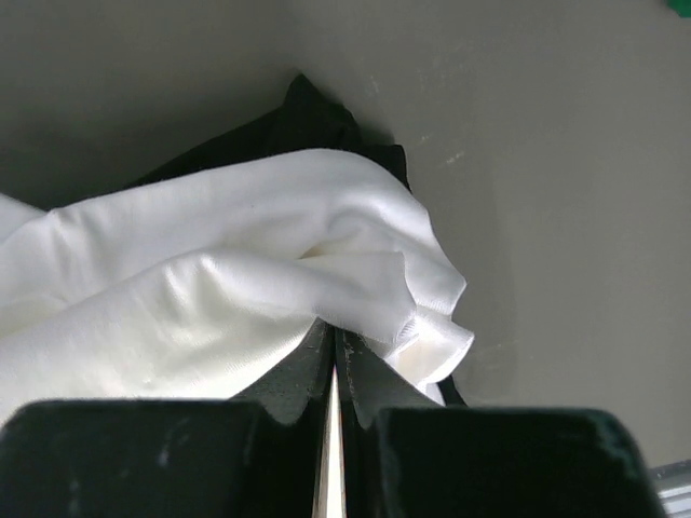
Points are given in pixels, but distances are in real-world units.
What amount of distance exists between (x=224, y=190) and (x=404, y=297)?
2.65 inches

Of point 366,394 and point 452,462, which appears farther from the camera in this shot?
point 366,394

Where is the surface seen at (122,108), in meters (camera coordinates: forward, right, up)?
(0.160, -0.085, 0.059)

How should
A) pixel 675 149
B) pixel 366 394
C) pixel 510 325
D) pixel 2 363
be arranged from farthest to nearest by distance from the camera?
pixel 510 325, pixel 675 149, pixel 2 363, pixel 366 394

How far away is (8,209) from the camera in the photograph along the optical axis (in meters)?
0.146

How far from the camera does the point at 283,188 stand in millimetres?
136

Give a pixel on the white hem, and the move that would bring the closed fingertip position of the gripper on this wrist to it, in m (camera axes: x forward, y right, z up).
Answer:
(193, 282), offset (-0.017, -0.044, 0.014)

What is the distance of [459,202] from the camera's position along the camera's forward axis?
0.190 m

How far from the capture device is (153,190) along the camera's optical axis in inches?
5.49

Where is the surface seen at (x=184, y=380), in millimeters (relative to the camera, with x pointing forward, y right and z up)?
(142, -54, -40)

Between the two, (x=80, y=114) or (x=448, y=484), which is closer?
(x=448, y=484)

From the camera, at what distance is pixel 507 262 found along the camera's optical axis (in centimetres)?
21.0

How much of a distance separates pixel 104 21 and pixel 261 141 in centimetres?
6.5

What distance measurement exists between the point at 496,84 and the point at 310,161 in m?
0.083

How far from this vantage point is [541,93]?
16.7 cm

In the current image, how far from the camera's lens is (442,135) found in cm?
17.3

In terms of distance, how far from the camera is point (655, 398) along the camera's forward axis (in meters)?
0.279
